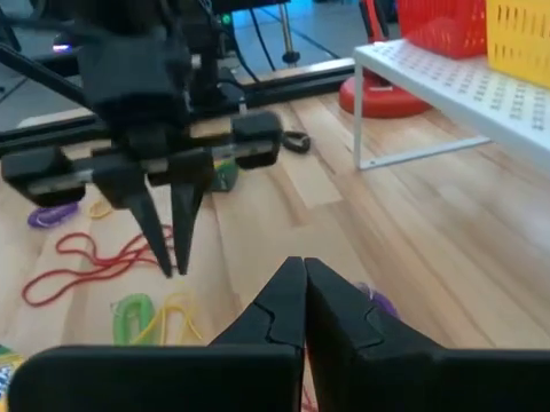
Measured from the camera, the farther of pixel x=25, y=230 and pixel x=257, y=87 is pixel x=257, y=87.
The Euclidean distance from pixel x=139, y=110 to pixel x=332, y=53 measures 3.23 meters.
Looking through the camera, pixel x=140, y=201 is about 0.24 meters away.
From the camera's viewpoint, the closer of pixel x=139, y=110 and pixel x=344, y=42 is pixel x=139, y=110.
Of pixel x=332, y=53 and pixel x=163, y=288, nearest the camera position is pixel x=163, y=288.
The Euclidean distance from pixel x=25, y=230 to pixel x=140, y=201 measures 0.27 meters.
